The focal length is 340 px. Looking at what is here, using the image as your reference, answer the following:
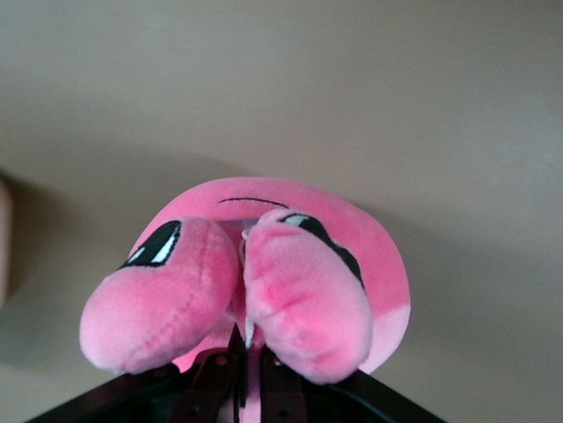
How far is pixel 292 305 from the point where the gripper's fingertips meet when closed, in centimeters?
8.0

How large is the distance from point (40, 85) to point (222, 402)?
0.376 m

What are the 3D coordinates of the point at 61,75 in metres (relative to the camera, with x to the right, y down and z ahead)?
(-0.219, -0.135, 0.331)

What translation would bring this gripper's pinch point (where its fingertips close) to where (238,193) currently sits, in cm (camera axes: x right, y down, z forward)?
(-1.5, -7.1, 3.2)

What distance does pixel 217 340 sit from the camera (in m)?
0.138

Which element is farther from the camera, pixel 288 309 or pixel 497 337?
pixel 497 337

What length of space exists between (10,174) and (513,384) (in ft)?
1.925

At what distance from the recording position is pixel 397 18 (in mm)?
295

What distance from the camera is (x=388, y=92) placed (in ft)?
1.014

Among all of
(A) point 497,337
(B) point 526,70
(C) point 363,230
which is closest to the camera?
(C) point 363,230

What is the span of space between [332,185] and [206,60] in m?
0.167

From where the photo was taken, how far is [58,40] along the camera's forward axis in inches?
12.75

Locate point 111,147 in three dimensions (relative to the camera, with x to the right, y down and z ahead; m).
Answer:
(-0.175, -0.066, 0.344)

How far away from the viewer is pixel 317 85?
313 mm

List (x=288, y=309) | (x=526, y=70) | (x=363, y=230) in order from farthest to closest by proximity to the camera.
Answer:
(x=526, y=70) → (x=363, y=230) → (x=288, y=309)

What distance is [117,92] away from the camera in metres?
0.330

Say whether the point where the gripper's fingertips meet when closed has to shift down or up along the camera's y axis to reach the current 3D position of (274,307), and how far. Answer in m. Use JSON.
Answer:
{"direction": "up", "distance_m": 0.034}

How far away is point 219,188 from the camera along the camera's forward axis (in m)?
0.203

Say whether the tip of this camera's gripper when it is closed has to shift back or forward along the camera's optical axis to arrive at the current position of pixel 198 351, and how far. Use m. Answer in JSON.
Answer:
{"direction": "back", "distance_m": 0.027}

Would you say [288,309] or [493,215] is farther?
[493,215]

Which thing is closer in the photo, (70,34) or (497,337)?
(70,34)

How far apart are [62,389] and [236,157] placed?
1.210 feet

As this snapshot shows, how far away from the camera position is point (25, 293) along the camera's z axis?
1.290 ft

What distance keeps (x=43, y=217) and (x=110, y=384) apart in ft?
1.114

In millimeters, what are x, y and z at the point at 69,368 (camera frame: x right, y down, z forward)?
(-263, 191, 413)

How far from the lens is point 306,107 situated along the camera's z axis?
0.318 metres

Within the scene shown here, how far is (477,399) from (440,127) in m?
0.300
